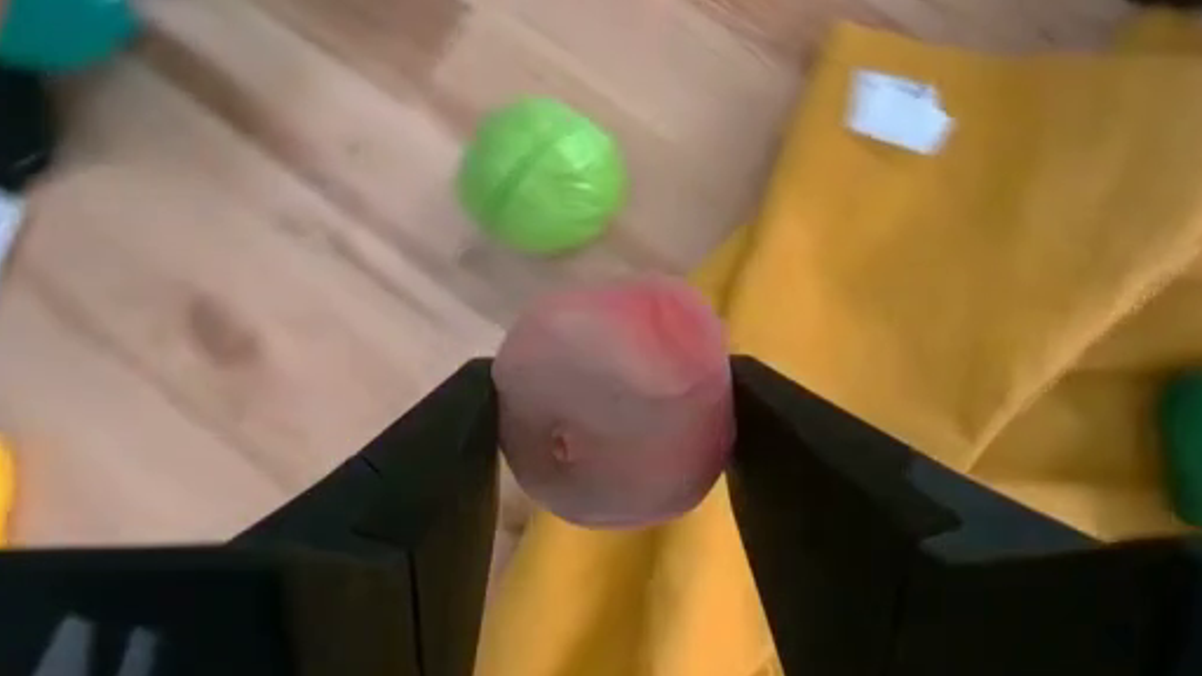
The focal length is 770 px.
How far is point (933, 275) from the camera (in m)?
0.24
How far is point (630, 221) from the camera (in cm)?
26.7
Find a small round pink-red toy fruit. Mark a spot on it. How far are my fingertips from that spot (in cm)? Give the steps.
Where the fingertips would meet: at (622, 389), depth: about 10.9 cm
Small round pink-red toy fruit: at (613, 407), depth: about 9.0 cm
Forward = object depth - fingertip depth = 9.0 - 10.9 = -1.9 cm
Right of the fingertips: about -0.3 cm
Down from the fingertips: about -0.1 cm
Distance = sqrt(forward^2 + right^2 + down^2) = sqrt((-1.9)^2 + (-0.3)^2 + (-0.1)^2) = 1.9 cm
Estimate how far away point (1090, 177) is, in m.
0.22
